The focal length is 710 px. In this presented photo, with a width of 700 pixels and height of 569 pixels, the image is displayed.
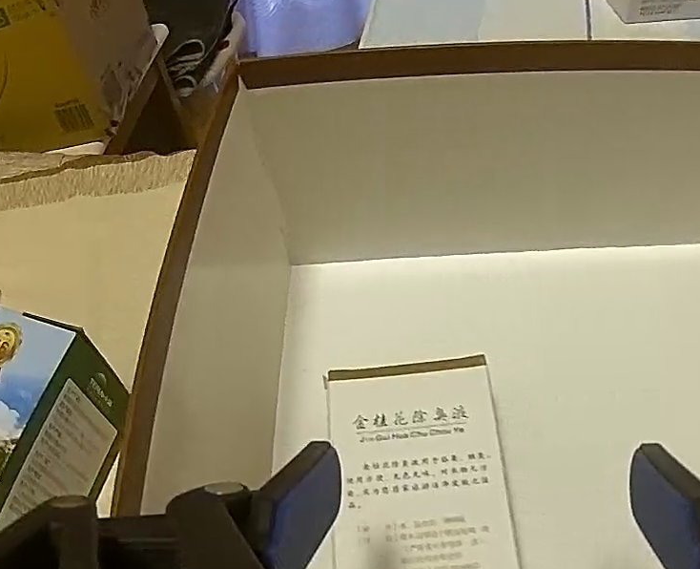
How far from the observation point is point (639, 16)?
0.44 meters

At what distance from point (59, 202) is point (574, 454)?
0.77 m

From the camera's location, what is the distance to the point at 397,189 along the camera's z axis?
0.30 metres

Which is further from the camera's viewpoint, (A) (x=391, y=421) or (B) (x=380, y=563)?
(A) (x=391, y=421)

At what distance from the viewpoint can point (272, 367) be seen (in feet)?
0.97

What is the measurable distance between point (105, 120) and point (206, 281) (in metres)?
0.86

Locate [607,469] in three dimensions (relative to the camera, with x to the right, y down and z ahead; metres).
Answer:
(0.099, 0.073, 0.260)

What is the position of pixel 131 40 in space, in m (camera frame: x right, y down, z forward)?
(-0.366, -0.386, 1.071)

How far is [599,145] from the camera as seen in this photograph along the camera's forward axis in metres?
0.27

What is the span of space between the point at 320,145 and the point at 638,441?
17.6cm

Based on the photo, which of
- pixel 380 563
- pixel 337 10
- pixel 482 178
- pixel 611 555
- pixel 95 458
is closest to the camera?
pixel 380 563

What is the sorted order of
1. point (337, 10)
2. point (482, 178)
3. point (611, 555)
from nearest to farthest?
point (611, 555) < point (482, 178) < point (337, 10)

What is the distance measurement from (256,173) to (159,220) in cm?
55.6

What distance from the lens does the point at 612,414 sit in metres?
0.27

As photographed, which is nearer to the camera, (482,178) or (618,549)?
(618,549)

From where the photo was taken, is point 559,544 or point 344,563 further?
point 559,544

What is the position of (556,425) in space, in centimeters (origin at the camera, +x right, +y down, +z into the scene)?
(8.2, 5.7, 27.6)

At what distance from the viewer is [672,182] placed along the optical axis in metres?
0.29

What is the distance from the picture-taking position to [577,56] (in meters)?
0.25

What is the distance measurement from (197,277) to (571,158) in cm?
16.0

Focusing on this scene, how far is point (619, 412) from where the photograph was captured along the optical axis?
0.27m

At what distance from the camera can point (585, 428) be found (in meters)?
0.27

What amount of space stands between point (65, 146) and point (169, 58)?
1.314ft
